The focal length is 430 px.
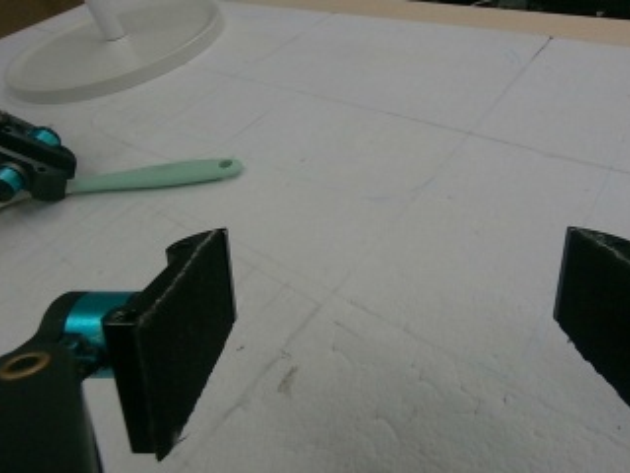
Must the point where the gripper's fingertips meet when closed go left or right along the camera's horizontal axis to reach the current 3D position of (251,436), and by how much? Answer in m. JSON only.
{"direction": "left", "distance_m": 0.039}

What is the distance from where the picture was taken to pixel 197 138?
286 millimetres

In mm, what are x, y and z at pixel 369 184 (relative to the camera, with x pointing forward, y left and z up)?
(218, -28, 27)

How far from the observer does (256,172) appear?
0.807ft

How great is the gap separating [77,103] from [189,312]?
359mm

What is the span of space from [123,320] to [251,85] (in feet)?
0.950

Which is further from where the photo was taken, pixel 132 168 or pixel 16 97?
pixel 16 97

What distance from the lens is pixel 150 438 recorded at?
6.9 cm

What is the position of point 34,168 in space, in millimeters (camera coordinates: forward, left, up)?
(249, 155, 38)

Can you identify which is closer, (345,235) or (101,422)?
(101,422)

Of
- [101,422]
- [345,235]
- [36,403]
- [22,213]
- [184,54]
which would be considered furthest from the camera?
[184,54]

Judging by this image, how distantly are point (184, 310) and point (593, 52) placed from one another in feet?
1.003

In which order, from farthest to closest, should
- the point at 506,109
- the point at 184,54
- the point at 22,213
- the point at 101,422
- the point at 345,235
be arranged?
the point at 184,54 → the point at 22,213 → the point at 506,109 → the point at 345,235 → the point at 101,422

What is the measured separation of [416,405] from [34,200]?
0.258 m

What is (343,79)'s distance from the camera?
11.99 inches

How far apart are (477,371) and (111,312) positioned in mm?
114

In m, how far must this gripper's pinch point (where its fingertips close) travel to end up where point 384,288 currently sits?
0.061

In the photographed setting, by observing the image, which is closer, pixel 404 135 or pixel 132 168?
pixel 404 135

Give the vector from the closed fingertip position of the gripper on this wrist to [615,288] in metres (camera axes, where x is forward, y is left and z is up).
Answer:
(-0.035, -0.039, -0.003)

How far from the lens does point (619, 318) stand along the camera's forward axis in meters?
0.075

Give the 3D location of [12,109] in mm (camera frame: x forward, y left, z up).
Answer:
(388, 258, 109)

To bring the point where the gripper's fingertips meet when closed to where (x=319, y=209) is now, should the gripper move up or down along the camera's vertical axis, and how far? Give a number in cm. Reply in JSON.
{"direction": "up", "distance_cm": 2.0}

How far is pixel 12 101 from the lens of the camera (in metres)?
0.400

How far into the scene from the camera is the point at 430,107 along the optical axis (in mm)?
256

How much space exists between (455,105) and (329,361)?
17.8cm

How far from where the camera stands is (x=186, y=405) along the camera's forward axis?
78 millimetres

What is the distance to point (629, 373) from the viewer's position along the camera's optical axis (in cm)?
7.4
